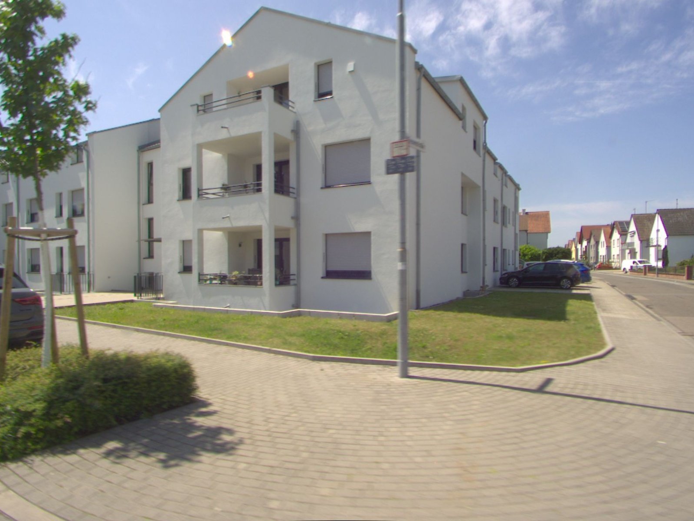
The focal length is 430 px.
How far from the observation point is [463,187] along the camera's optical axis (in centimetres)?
2209

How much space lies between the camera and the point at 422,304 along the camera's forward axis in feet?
45.6

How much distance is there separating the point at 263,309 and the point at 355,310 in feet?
9.66

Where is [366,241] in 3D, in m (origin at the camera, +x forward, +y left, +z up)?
(13.70, -0.62, 0.58)

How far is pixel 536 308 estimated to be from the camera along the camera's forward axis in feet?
44.0

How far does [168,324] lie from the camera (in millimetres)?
10131

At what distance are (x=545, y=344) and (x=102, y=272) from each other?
20.8 meters

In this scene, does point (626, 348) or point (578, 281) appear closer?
point (626, 348)

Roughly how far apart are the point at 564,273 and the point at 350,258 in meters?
14.8

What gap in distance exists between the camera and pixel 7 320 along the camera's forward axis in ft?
14.7

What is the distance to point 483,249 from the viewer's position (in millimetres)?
22549

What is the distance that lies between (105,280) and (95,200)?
3.86 meters

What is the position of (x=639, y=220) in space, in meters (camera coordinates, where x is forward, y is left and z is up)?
(68.46, -46.41, 6.03)

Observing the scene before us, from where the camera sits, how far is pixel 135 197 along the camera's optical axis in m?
22.8

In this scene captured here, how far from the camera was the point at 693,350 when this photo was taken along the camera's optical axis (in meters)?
7.95

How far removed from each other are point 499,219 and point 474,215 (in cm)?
546

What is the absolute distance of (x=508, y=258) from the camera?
30395 mm

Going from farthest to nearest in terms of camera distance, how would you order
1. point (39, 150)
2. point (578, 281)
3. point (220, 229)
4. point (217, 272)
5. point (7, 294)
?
point (578, 281)
point (217, 272)
point (220, 229)
point (39, 150)
point (7, 294)

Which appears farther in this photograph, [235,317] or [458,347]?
[235,317]

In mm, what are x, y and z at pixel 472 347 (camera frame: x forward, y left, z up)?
(8485, -2496, -1677)

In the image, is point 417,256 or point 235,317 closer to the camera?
point 235,317

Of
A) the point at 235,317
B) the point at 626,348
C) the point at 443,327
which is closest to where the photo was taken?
the point at 626,348

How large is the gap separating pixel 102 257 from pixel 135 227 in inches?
92.1
